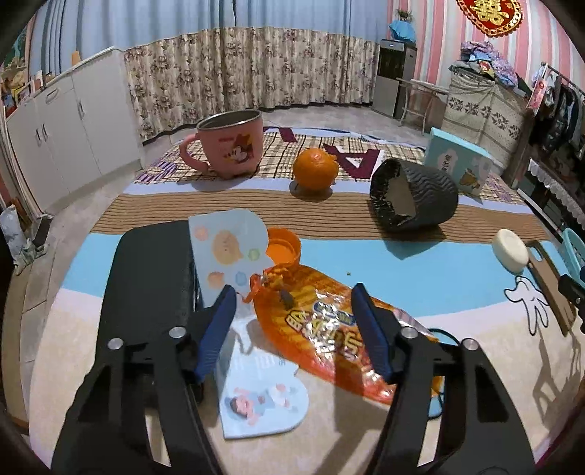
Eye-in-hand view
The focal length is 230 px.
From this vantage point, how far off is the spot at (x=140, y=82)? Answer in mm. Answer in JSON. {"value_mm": 1265}
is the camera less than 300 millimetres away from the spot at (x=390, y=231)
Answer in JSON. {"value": true}
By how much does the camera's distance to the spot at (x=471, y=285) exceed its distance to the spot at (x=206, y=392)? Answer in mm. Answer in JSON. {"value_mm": 55}
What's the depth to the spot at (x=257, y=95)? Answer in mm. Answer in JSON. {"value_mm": 1983}
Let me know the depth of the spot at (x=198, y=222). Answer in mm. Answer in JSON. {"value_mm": 134}
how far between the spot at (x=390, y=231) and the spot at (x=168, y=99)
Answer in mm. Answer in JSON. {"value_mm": 2162}
